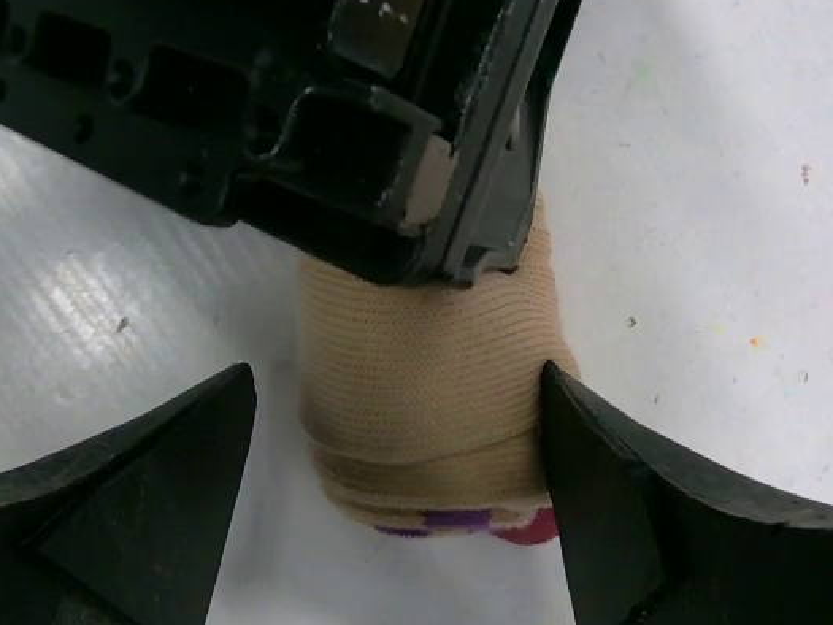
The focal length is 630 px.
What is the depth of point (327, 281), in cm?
12.8
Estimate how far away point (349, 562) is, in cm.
17.2
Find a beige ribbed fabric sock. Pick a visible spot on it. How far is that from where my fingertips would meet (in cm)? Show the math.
Where the fingertips would meet: at (393, 383), depth ≈ 14.9 cm
Beige ribbed fabric sock: at (419, 376), depth ≈ 12.7 cm
Forward = object depth - fingertip depth = 12.7 - 14.9 = -2.2 cm
Right of the fingertips ≈ 0.6 cm
Down from the fingertips ≈ -0.4 cm
Straight-line distance = √(forward² + right² + down²) = √((-2.2)² + 0.6² + (-0.4)²) = 2.3 cm
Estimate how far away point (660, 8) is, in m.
0.18
